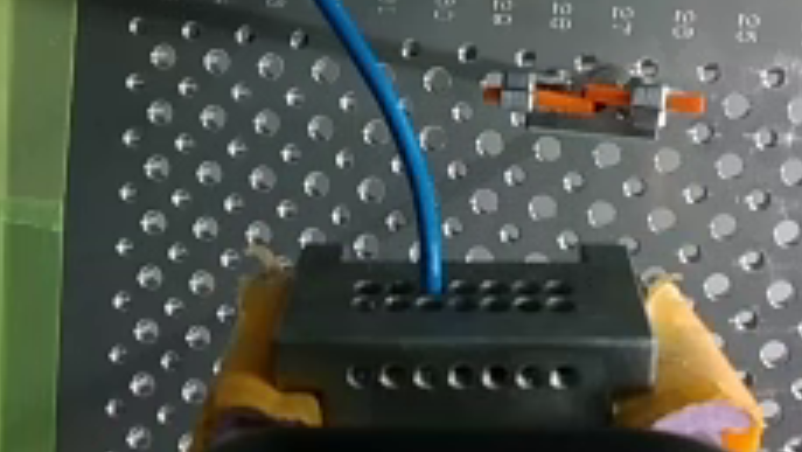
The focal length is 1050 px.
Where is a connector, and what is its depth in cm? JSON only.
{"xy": [464, 334], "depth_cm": 11.4}
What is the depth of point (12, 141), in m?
0.390
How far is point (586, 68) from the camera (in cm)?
35.2
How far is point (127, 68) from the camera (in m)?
0.380
